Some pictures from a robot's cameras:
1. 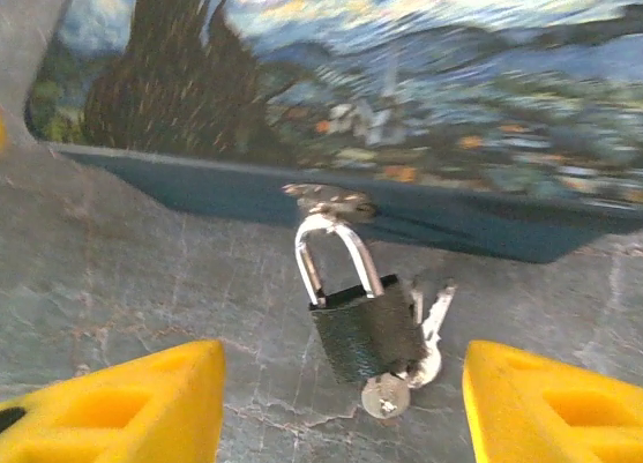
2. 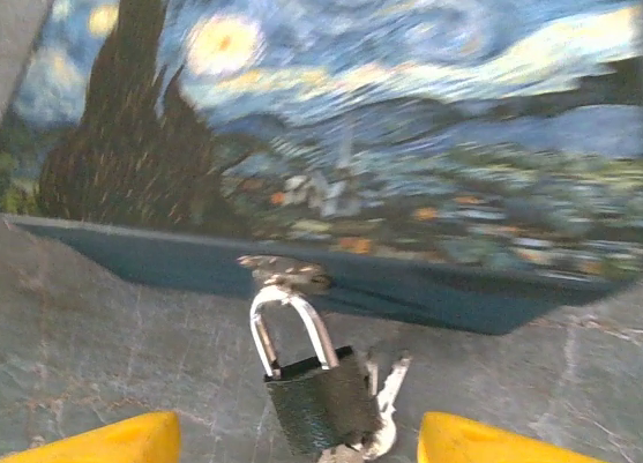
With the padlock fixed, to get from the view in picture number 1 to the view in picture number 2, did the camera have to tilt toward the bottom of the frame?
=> no
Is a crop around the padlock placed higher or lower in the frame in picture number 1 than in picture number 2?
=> higher
